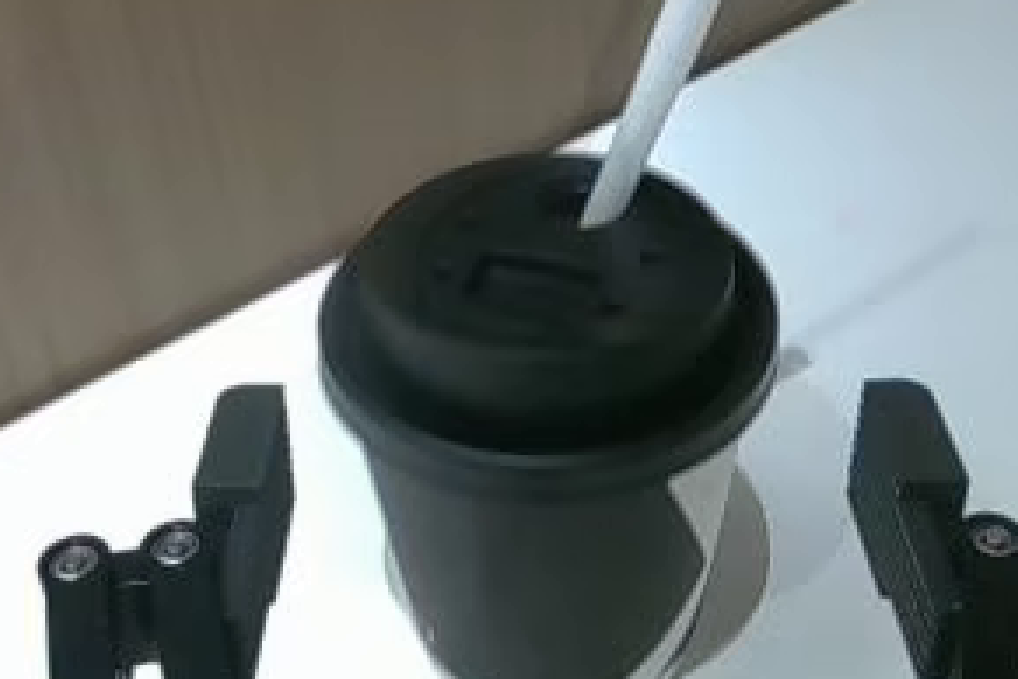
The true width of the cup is 8.1 centimetres.
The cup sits 24.0 centimetres from the camera.
